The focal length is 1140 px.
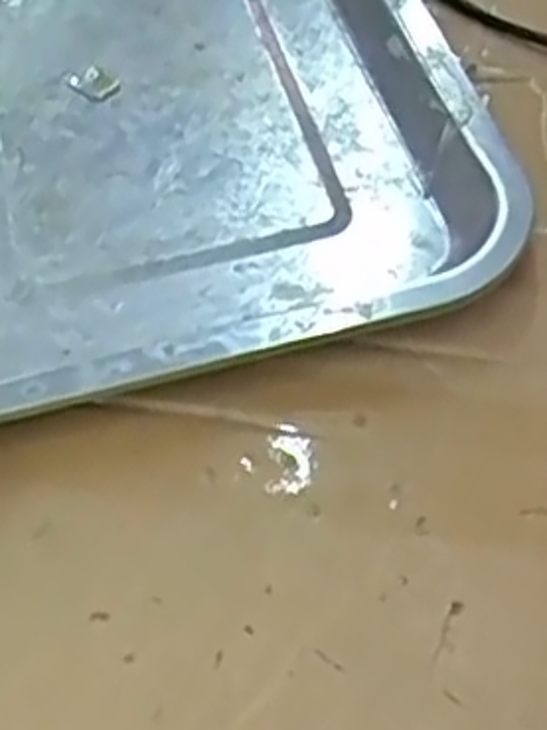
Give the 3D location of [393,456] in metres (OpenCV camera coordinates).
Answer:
(0.032, 0.024, 0.311)

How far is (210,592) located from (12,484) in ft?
0.21

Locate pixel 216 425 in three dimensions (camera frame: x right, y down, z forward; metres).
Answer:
(-0.016, 0.016, 0.320)

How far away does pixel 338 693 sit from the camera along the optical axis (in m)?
0.28

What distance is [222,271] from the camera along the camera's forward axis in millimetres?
351

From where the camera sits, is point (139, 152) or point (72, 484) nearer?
point (72, 484)

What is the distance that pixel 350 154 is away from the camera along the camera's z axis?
1.241 feet

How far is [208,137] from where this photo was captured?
384 mm

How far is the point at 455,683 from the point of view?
27.5 cm

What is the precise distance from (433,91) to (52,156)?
0.13m

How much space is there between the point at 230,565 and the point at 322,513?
2.8 cm

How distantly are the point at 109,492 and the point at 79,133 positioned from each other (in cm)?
14.0

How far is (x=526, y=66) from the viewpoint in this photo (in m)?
0.40

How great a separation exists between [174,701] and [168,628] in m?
0.02

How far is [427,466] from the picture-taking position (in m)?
0.31

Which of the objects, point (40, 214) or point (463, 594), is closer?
point (463, 594)

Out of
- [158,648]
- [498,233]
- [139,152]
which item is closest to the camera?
[158,648]

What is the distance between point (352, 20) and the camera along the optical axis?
41.1cm

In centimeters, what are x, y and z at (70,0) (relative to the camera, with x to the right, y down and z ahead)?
(-8.0, -14.3, 43.7)

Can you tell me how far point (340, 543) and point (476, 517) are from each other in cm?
3.6

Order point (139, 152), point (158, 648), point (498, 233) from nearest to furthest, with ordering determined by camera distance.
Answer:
point (158, 648), point (498, 233), point (139, 152)

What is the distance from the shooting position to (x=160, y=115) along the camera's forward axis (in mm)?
393

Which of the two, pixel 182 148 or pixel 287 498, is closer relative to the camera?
pixel 287 498
